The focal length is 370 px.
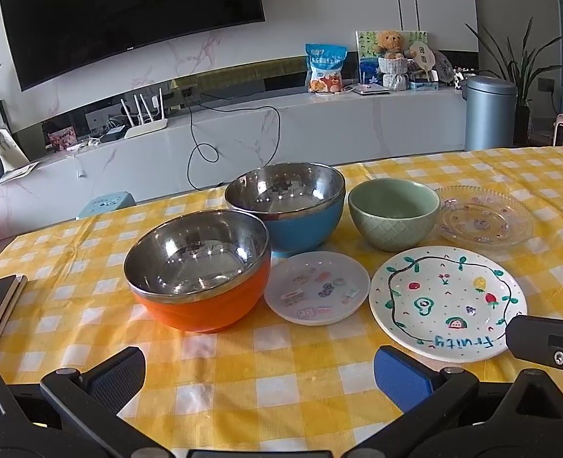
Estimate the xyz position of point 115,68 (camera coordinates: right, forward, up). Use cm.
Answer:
(-75.0, 147.2, 76.1)

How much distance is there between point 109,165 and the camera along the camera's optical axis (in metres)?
1.45

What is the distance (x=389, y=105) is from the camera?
1.50 m

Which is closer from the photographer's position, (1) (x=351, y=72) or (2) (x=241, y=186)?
(2) (x=241, y=186)

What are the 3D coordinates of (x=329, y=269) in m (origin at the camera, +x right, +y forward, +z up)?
(0.045, 0.348, -0.038)

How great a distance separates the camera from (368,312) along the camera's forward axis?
0.985 ft

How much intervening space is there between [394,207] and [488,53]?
1.84 meters

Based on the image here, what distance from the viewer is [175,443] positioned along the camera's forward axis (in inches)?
8.25

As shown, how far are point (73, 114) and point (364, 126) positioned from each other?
4.535 ft

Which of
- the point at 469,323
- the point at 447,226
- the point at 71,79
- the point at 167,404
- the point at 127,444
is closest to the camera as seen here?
the point at 127,444

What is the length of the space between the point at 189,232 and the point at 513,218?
0.37 meters

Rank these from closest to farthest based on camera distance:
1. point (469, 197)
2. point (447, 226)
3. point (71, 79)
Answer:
point (447, 226) → point (469, 197) → point (71, 79)

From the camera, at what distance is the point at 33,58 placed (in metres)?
1.28

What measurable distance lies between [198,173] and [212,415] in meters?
1.38

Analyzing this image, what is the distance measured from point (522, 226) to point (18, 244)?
742mm

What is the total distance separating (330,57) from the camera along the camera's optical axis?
61.38 inches

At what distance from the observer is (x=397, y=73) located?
1.53 meters

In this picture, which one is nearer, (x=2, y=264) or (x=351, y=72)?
(x=2, y=264)

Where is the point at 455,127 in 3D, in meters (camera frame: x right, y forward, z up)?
(0.835, 1.581, 0.500)

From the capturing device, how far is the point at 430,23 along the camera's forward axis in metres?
1.54

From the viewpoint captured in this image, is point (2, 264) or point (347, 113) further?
point (347, 113)

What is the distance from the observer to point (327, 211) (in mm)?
337

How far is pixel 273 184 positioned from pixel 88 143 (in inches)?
57.36
